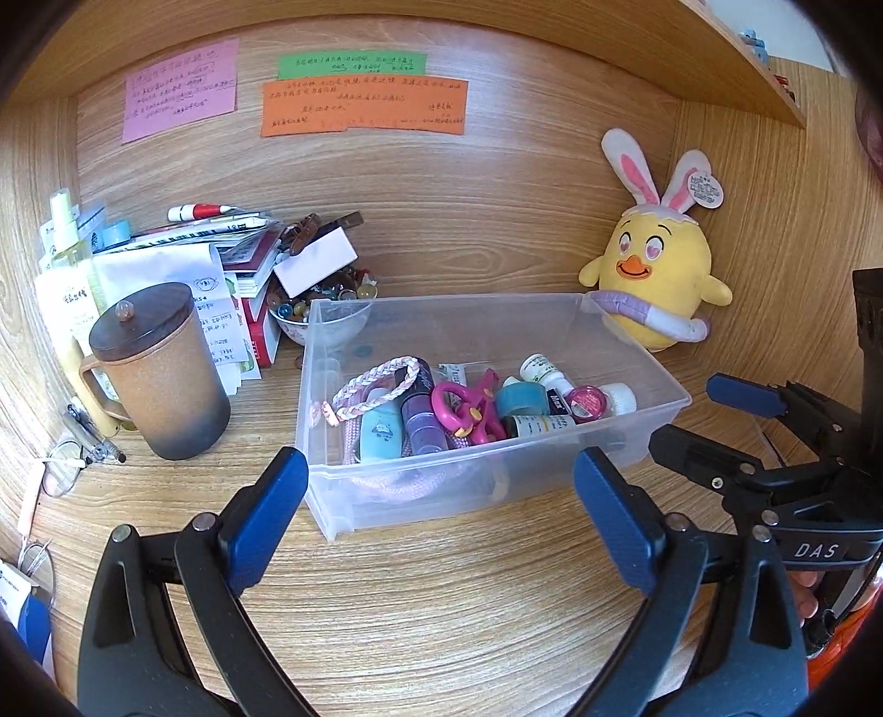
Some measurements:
the brown jar at pixel (166, 359) z distance from camera: 16.2 cm
d(the yellow chick plush at pixel (651, 274), the brown jar at pixel (166, 359)): 44.0 cm
the teal tape roll at pixel (525, 396) length: 3.8 cm
shallower of the yellow chick plush at pixel (651, 274) and the teal tape roll at pixel (525, 396): The teal tape roll
